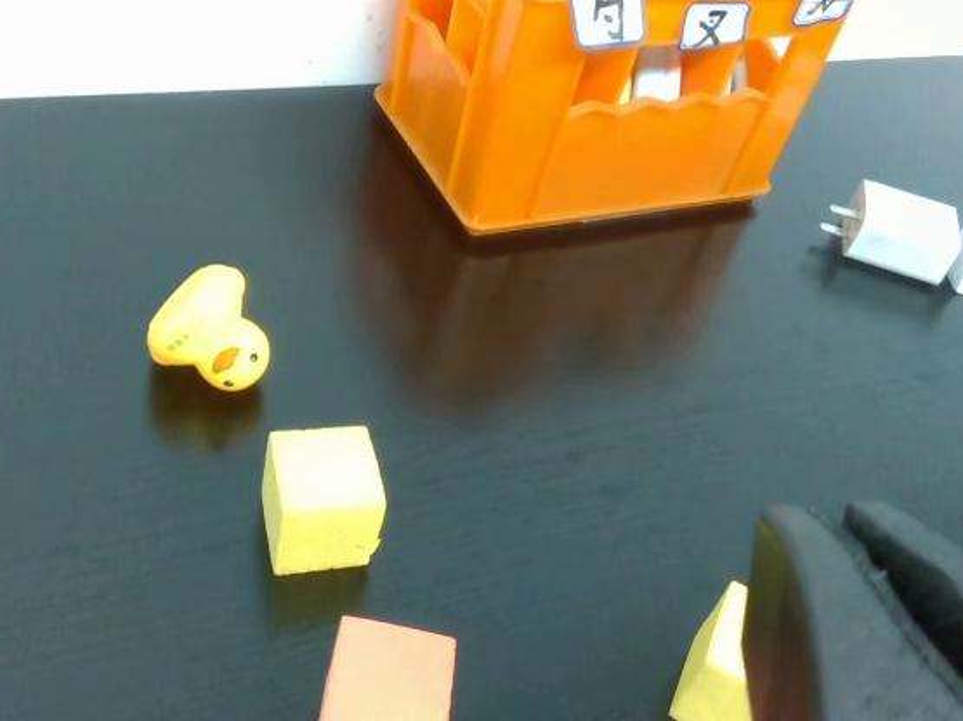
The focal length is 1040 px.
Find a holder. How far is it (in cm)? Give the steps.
Position in the image: (641, 130)
Opposite edges: (392, 45), (796, 119)
Span in the image = √((796 - 392)² + (119 - 45)²) = 411 px
Real span ≈ 22.2 cm
Distance = focal length · real span / span in the image = 1040 · 22.2 / 411 = 56.2 cm
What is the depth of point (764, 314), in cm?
53.5
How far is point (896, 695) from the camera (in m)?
0.075
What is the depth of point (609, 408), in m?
0.462
